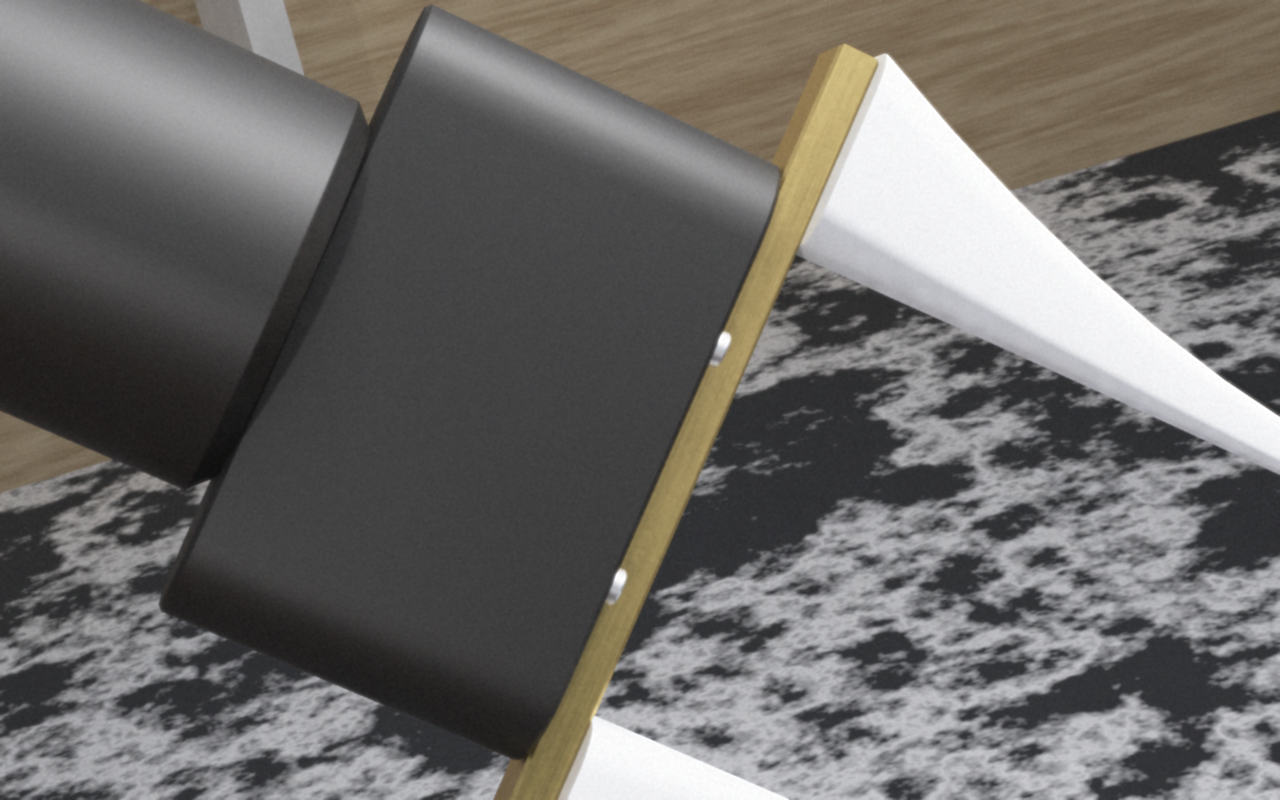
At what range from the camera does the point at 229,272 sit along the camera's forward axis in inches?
13.17

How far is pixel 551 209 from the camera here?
35.6 centimetres

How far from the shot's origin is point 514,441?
14.02 inches

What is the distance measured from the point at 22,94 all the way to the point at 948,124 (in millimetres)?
3321

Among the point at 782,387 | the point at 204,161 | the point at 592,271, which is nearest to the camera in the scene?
the point at 204,161

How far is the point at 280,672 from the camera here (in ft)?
8.875

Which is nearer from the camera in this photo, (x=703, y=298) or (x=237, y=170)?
(x=237, y=170)

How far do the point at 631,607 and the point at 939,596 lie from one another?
2.164 m

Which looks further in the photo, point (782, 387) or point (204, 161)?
point (782, 387)

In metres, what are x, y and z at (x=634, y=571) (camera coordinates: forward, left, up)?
(0.366, 0.001, -0.023)

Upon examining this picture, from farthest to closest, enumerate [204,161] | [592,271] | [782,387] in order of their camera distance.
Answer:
[782,387] > [592,271] > [204,161]

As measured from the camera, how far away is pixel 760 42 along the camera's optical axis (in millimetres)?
3515

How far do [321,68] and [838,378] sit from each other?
77.8 cm

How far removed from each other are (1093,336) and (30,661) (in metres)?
2.626

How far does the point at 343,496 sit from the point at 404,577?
13mm

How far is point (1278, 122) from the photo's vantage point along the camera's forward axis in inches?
143.61

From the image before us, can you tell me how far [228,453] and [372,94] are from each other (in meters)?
3.111

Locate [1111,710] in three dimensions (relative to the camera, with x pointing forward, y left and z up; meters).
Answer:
(2.225, -0.379, -0.250)

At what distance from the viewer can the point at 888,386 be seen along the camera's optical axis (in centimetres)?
305.6

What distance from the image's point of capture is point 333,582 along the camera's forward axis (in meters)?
0.353

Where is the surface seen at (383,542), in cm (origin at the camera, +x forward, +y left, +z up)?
(35.4, 3.3, -1.8)

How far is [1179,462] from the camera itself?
2664 millimetres
